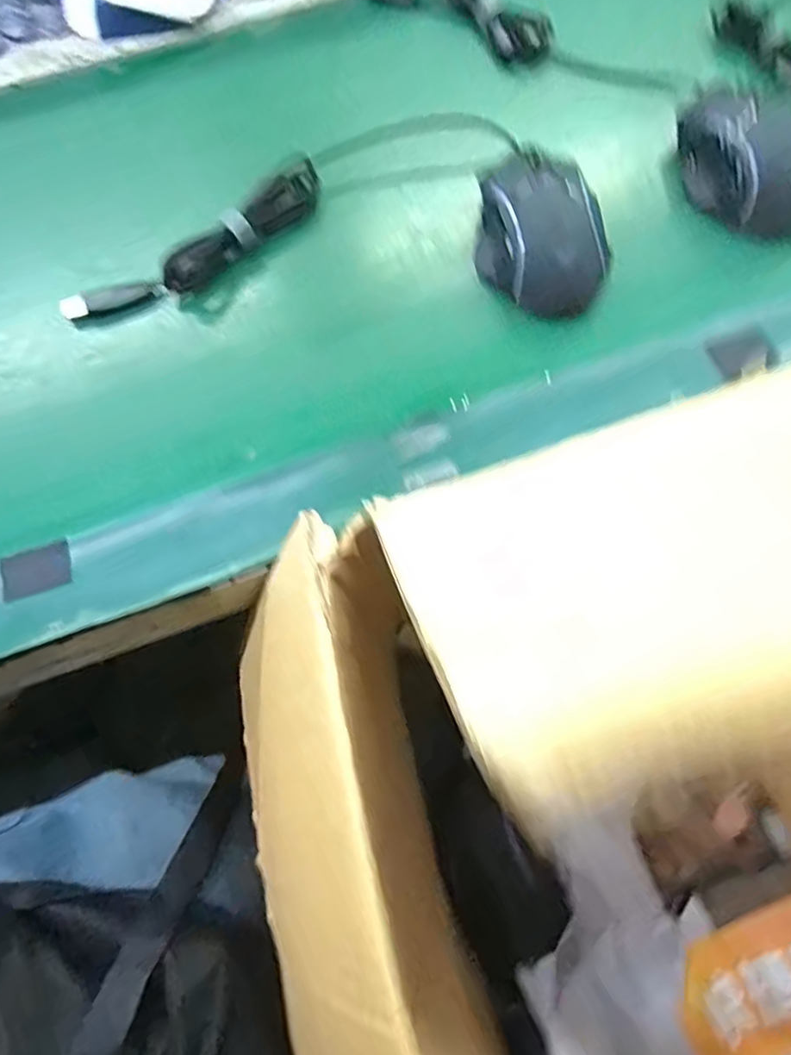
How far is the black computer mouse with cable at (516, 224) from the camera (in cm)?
37.3
